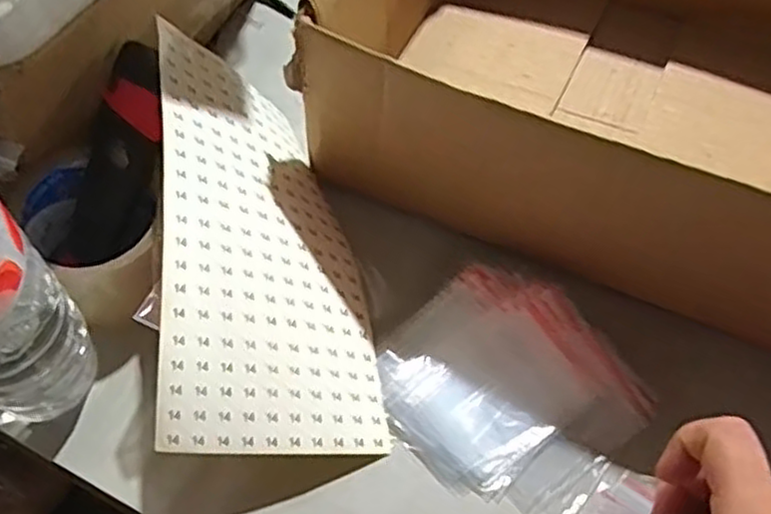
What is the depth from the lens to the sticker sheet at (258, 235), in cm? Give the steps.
Opposite edges: (165, 20), (162, 454)
Physical span across the line of sight ≈ 23.5 cm
Span in the image = sqrt((165 - 162)^2 + (454 - 20)^2) = 434 px
Focal length ≈ 720 px
Depth = focal length * physical span / span in the image = 720 * 23.5 / 434 = 39.0 cm
